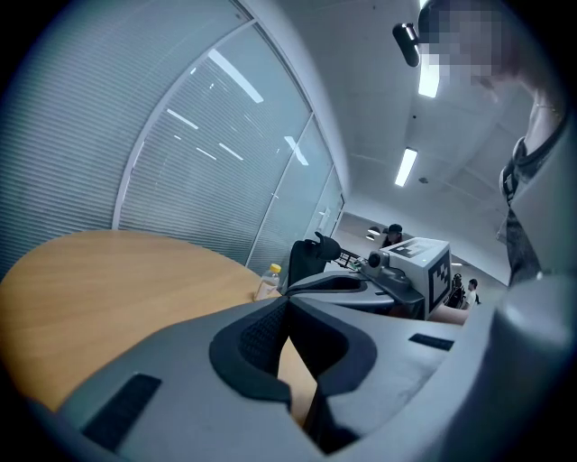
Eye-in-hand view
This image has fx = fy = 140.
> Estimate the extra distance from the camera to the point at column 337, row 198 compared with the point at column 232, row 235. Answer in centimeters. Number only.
219.7
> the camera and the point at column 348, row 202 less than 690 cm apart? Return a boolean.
True
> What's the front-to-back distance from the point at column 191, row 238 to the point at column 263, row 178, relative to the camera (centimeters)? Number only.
34.2
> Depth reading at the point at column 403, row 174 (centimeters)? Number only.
217.2
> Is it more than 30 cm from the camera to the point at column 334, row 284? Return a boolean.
False
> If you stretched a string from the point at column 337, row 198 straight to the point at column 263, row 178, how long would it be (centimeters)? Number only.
263.8
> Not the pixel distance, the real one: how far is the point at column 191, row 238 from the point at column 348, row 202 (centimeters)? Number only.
429.9
